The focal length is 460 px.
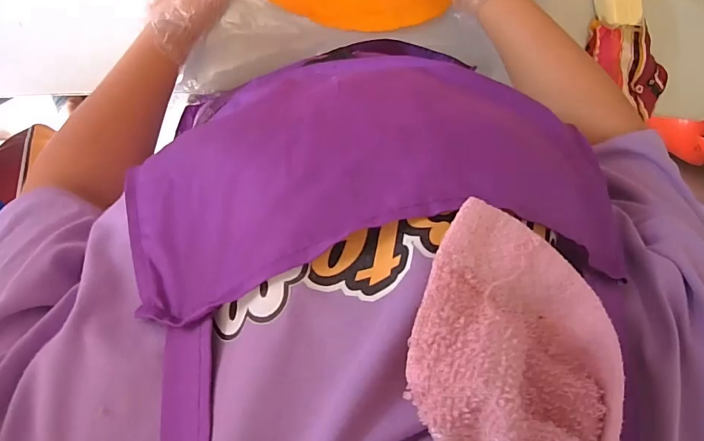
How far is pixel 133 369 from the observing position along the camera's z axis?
0.473 ft

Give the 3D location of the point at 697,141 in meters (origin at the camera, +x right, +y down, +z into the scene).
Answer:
(1.016, -0.180, 1.031)

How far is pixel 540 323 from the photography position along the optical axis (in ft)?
0.451

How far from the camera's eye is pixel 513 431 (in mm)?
99

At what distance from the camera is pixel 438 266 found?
0.128 metres

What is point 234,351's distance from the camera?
14.2cm

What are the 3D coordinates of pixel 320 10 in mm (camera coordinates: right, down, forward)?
(-31, -223, 448)

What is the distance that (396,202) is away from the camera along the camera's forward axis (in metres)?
0.149

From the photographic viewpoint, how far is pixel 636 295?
0.565 feet

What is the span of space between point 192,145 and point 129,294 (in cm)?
7.8

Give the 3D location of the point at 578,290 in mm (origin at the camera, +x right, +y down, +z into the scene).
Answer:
(72, 24, 132)

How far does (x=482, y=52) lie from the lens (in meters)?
0.490

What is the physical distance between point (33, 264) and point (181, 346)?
0.369 feet

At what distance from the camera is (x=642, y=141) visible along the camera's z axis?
317 mm
